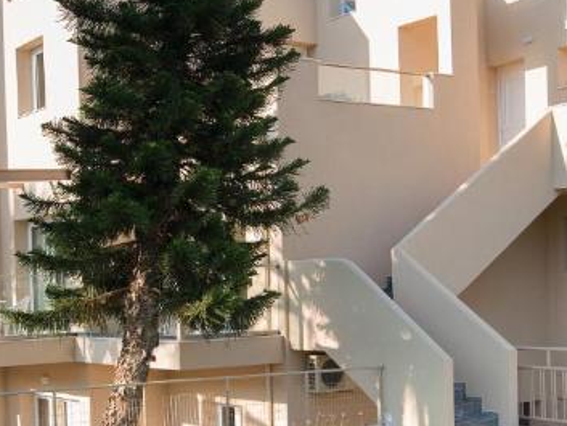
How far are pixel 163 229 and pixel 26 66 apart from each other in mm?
8278

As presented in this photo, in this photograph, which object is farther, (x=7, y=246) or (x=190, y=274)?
(x=7, y=246)

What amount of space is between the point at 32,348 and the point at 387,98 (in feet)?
24.9

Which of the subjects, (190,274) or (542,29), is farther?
(542,29)

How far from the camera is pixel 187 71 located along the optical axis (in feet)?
46.6

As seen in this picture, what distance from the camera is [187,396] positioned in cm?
1789

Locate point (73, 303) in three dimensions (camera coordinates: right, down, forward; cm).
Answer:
(-281, 120, 1414)

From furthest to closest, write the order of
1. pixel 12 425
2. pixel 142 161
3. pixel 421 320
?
pixel 12 425 → pixel 421 320 → pixel 142 161

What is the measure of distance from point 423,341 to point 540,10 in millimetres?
8811

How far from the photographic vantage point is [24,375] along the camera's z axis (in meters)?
20.3

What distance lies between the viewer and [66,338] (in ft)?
57.5

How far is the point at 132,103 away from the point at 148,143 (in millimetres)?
584

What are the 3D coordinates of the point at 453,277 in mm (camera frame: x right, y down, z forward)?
(2622, 1004, 17109)

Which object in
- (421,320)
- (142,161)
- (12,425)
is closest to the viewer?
(142,161)

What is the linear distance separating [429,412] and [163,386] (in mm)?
5117

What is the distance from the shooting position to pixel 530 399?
15.6m

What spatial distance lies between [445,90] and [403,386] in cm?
670

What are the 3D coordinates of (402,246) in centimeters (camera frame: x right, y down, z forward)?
(176, 51, 1639)

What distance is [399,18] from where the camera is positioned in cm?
2125

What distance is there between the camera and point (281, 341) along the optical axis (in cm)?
1677

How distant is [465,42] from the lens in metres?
20.3

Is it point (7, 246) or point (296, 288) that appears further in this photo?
point (7, 246)

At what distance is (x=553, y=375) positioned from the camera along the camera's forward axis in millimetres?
15456
